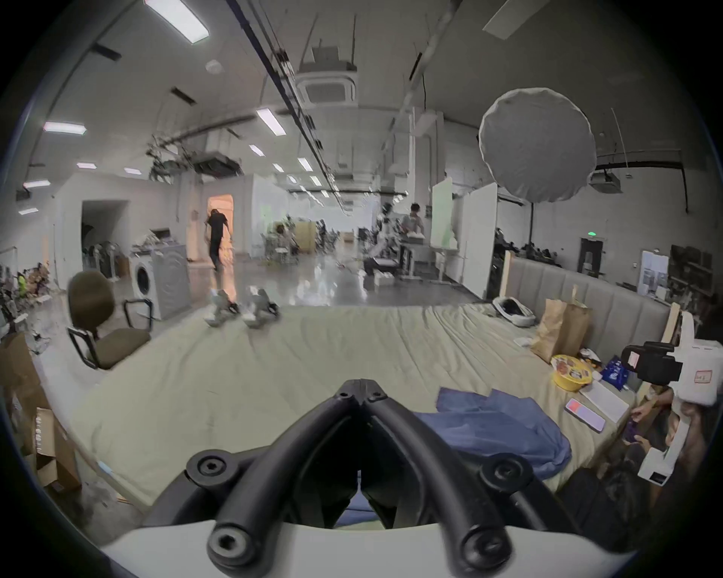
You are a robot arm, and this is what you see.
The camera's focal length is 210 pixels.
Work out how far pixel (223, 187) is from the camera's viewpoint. Somewhere near 5.77 m.
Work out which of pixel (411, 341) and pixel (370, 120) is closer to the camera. Pixel (411, 341) is the nearer one.
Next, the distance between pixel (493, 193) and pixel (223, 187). Straight line: 7.65 m.
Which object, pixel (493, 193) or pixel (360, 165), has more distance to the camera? Pixel (360, 165) is deeper.
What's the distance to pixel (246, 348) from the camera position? It's roughly 0.70 m from the lens.
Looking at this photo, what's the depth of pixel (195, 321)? About 0.87 m.
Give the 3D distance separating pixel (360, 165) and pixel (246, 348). Estimated: 7.68 m.
